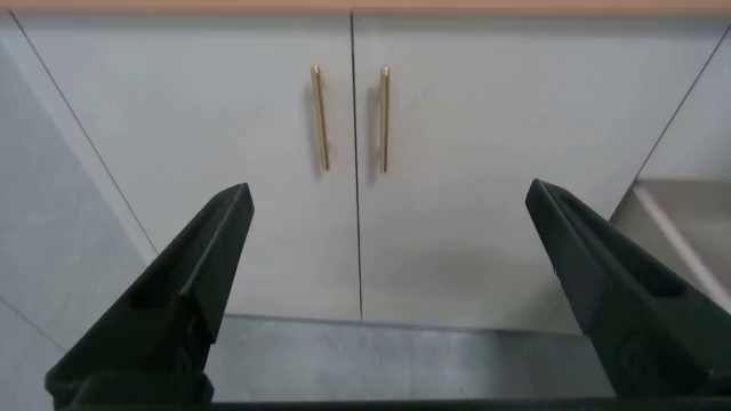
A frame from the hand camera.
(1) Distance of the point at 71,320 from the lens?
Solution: 584 mm
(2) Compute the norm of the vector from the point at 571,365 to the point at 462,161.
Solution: 697 mm
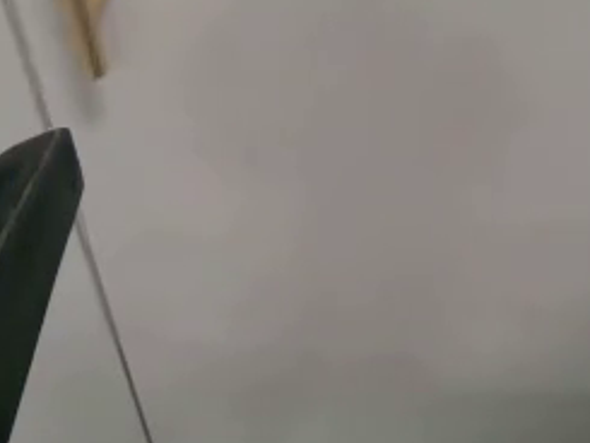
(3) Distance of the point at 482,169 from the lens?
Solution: 319 mm
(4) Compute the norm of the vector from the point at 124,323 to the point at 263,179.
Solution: 137 mm
